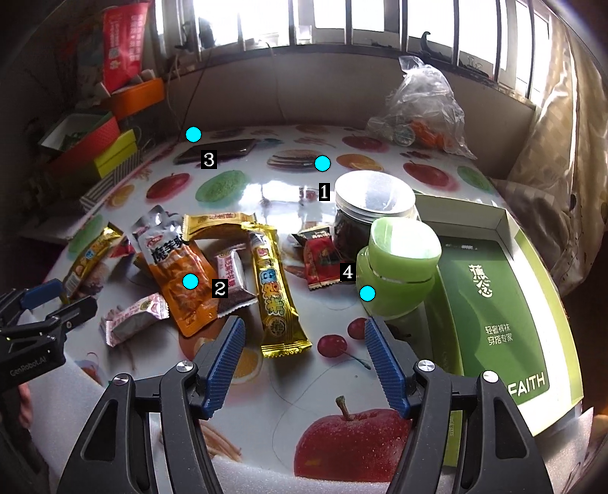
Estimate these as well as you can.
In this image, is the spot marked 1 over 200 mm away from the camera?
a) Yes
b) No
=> a)
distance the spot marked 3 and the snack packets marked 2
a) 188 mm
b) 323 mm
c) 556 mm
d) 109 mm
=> c)
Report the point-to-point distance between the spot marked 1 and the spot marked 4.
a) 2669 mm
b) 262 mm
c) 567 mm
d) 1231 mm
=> b)
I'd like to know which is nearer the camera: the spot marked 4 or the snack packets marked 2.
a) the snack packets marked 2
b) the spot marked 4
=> b)
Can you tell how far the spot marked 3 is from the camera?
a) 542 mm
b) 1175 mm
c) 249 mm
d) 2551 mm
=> a)
